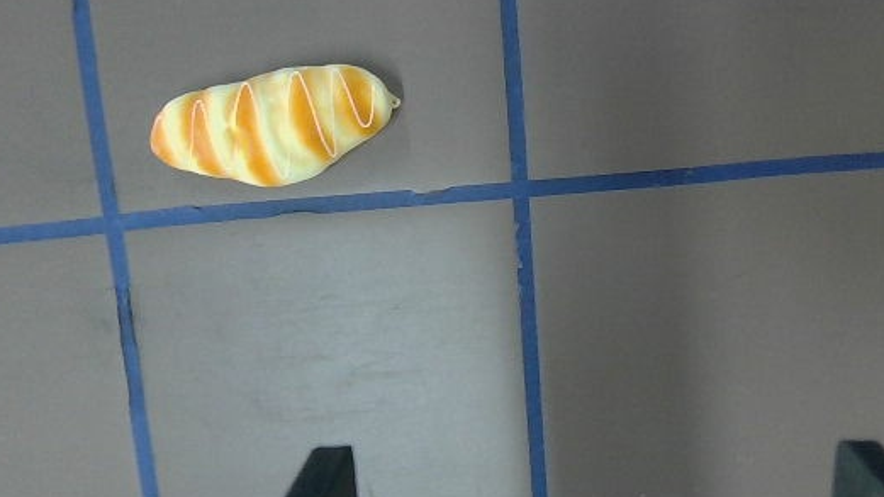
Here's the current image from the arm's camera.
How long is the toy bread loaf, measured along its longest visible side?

Roughly 13.6 centimetres at its longest.

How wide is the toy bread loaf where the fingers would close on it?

It measures about 5.9 centimetres.

